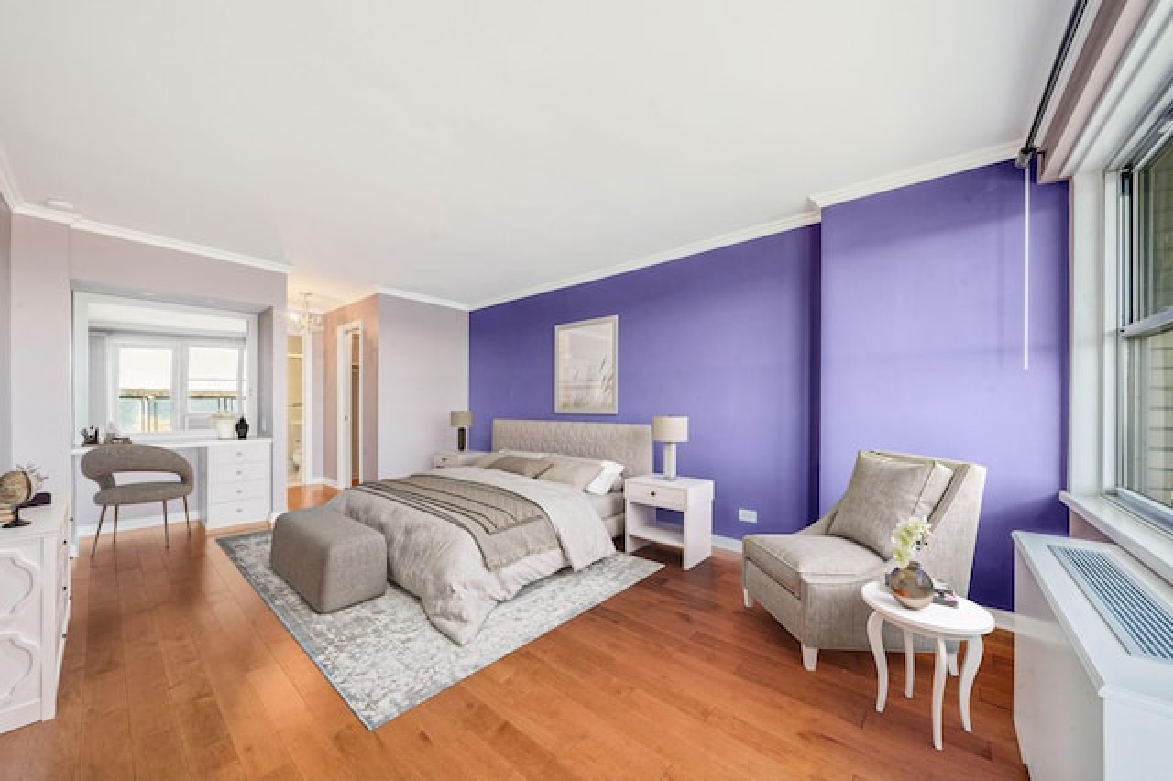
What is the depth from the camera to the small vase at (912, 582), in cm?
165.6
